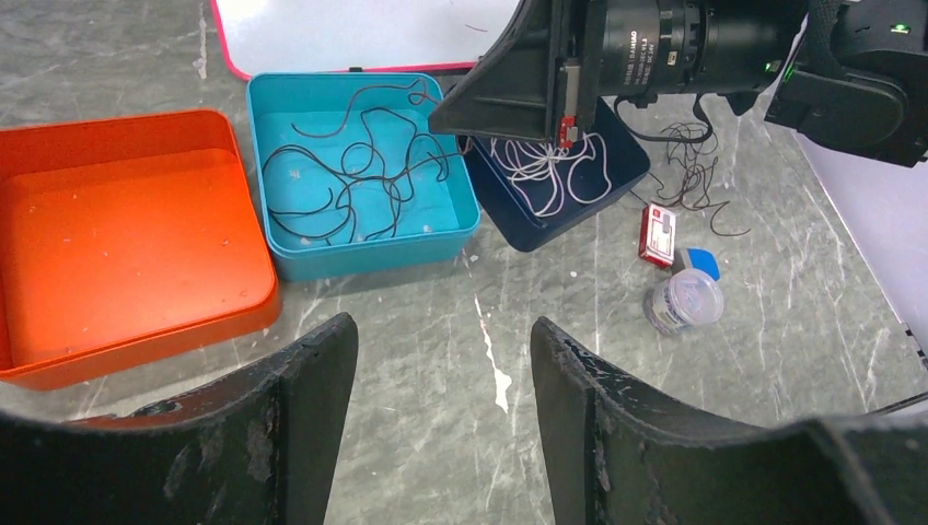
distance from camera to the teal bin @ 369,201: 46.6 cm
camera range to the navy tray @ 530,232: 46.5 cm
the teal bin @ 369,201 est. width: 19.2 cm
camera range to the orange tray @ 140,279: 37.9 cm
